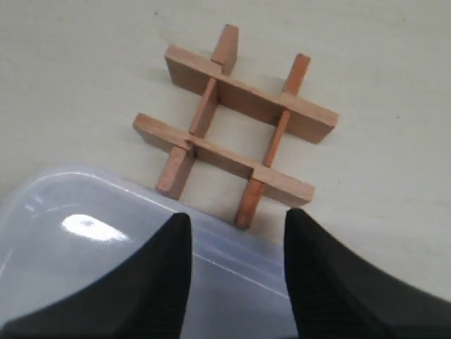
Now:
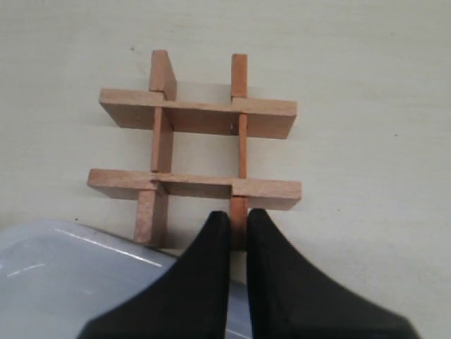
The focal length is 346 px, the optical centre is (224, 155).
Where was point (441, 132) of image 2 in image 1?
[445, 119]
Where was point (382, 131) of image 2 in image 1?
[391, 113]
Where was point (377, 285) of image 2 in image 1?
[371, 250]
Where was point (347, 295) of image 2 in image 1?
on the gripper
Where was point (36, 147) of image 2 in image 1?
[71, 103]
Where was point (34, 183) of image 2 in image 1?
[69, 137]
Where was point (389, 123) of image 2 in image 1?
[398, 107]
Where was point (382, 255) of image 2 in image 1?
[378, 224]
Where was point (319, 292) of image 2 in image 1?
on the gripper
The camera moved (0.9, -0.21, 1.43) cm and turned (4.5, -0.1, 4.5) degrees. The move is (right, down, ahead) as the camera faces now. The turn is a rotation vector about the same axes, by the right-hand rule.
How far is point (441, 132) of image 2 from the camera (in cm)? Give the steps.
Match in image 1: (445, 119)
Lens distortion: small
Without the rotation = (445, 119) rotated by (-4.5, 0.1, -4.5) degrees = (442, 129)
Disparity in y = 129 - 132 = -3 px, too small to triangulate
Depth ≈ 15.9 cm
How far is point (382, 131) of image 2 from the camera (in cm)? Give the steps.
Match in image 1: (391, 113)
Lens distortion: small
Without the rotation = (391, 113) rotated by (-4.5, 0.1, -4.5) degrees = (388, 127)
Disparity in x = 388 - 382 = 6 px, too small to triangulate
Depth ≈ 15.9 cm
